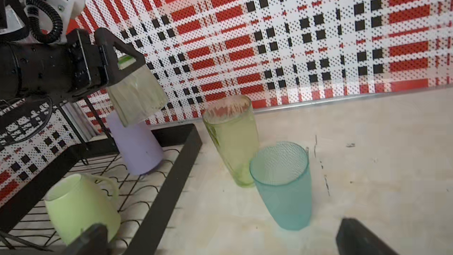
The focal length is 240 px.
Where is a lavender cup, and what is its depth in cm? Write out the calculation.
Pixel: (137, 150)
Endpoints: (118, 148), (151, 132)
Size in the image = √((151 − 118)² + (148 − 132)²) = 37 px
Physical size ≈ 7.6 cm
Distance = focal length × physical size ÷ size in the image = 240 × 7.6 ÷ 37 = 49.3 cm
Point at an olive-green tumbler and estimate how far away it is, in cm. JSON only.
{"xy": [137, 95], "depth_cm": 37.4}
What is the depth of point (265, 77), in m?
0.650
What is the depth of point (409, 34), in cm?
49.7
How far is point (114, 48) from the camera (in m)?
0.323
